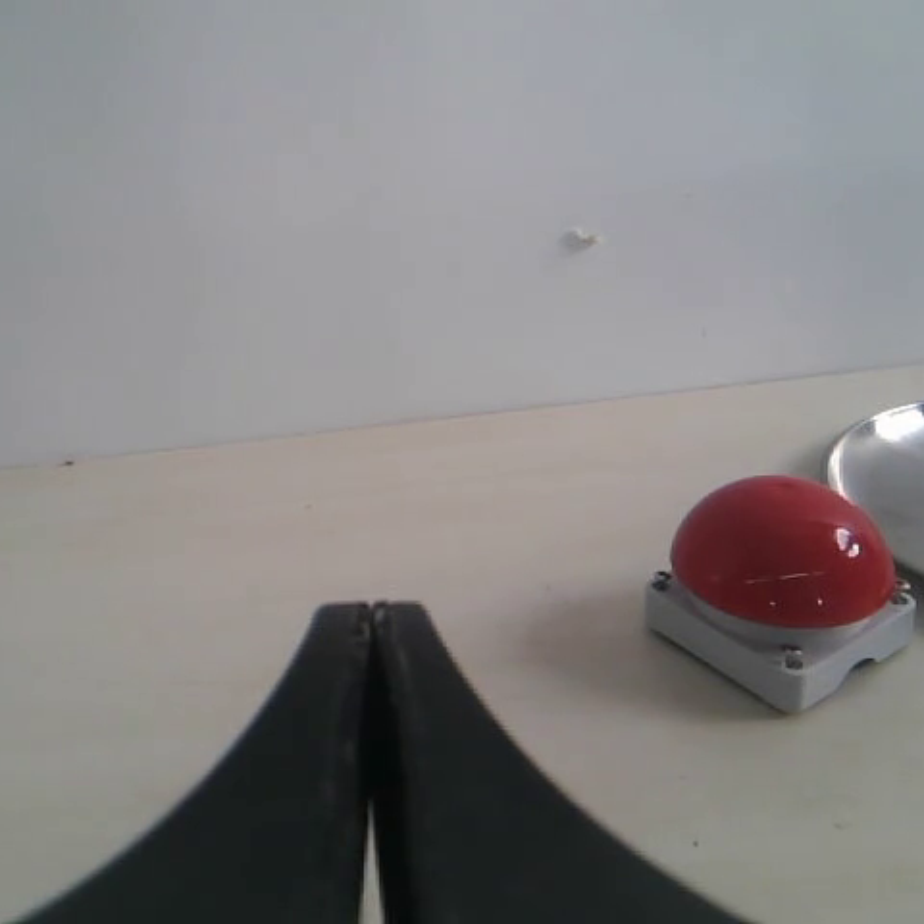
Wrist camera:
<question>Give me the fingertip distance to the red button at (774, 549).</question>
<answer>330 mm</answer>
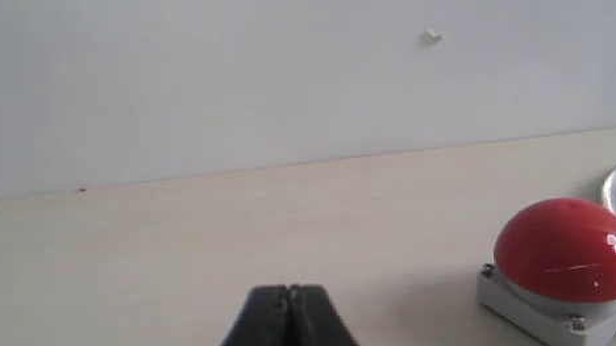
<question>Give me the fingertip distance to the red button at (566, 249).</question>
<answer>330 mm</answer>
